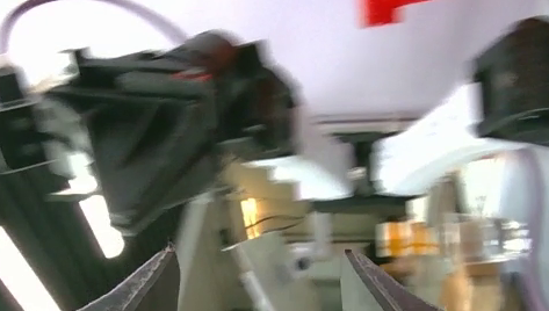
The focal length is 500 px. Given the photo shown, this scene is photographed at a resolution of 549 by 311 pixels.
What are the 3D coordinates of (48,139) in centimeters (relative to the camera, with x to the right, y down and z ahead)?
(-14.4, -1.0, 31.7)

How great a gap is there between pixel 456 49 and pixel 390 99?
114mm

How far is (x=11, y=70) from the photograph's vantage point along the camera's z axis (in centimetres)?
31.4

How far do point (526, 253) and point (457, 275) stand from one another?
0.183 metres

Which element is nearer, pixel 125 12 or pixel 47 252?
pixel 125 12

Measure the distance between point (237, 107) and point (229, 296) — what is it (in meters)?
4.818

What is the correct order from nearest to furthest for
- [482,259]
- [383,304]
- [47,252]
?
[383,304] → [482,259] → [47,252]

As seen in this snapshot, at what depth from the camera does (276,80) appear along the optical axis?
424mm

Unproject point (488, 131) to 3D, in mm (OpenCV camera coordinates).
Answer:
(163, -18, 387)

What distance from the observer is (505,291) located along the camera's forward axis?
0.774 meters

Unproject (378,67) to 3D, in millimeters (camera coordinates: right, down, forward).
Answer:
(149, -124, 734)

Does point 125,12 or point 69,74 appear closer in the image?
point 69,74

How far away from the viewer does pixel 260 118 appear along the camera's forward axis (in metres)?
0.391

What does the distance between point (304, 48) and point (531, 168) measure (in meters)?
0.355

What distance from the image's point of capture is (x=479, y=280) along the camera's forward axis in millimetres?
798

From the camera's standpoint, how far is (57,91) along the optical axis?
0.277 metres

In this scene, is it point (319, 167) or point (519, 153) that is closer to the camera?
point (319, 167)

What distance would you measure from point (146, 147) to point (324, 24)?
1.649 ft

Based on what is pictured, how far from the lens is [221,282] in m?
4.832

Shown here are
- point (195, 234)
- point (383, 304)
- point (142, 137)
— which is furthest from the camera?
point (195, 234)

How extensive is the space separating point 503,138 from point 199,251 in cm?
427.9

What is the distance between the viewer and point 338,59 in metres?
0.731

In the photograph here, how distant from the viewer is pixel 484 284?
795 mm
